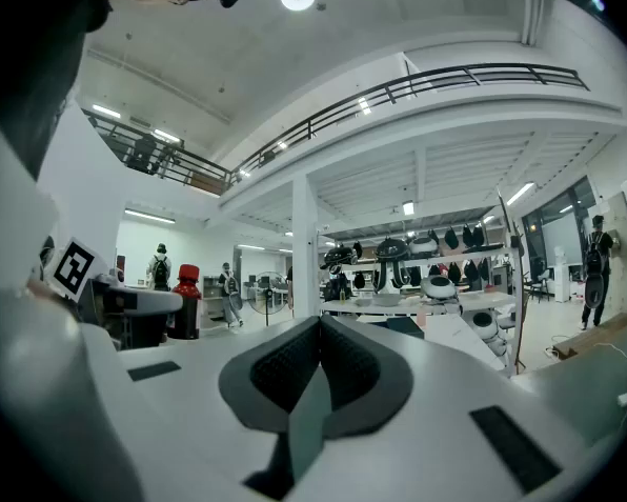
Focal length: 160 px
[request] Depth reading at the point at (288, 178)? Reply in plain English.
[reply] Looking through the camera, the point at (288, 178) is about 209 centimetres away.
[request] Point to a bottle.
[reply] (187, 303)
